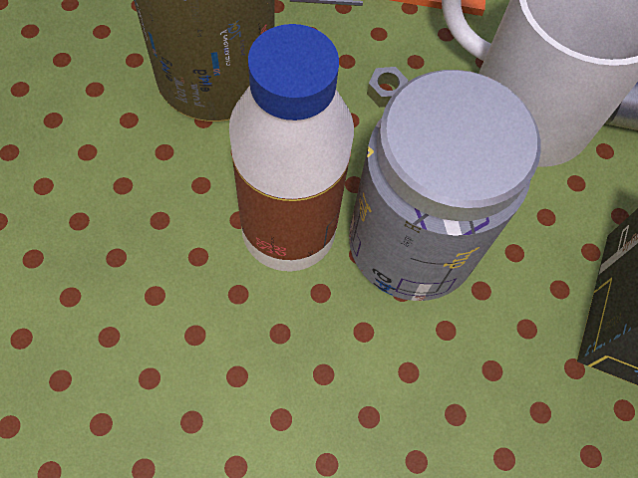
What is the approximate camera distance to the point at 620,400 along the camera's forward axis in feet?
1.041

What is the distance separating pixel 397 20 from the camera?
40.2cm

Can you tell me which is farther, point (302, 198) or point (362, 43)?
point (362, 43)

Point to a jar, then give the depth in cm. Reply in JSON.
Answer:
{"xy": [441, 181], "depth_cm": 24.0}

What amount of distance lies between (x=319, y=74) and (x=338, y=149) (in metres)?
0.037

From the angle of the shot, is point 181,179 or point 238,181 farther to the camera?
point 181,179

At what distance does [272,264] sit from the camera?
33.0 centimetres

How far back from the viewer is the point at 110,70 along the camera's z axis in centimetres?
37.7

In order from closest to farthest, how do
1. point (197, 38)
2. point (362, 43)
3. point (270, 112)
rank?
point (270, 112), point (197, 38), point (362, 43)

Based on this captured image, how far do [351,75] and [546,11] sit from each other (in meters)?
0.109

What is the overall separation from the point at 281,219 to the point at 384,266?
0.054m

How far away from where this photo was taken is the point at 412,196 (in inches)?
9.64

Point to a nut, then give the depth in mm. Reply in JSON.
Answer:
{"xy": [385, 78], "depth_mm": 378}

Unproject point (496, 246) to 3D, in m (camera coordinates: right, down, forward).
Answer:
(0.091, 0.004, 0.346)

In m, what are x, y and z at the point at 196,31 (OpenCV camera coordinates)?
(-0.054, -0.091, 0.297)

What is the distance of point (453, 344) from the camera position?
0.324m

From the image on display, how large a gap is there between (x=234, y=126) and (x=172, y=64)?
91 mm

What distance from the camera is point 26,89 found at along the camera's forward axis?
0.369 metres

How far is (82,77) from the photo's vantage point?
374 millimetres
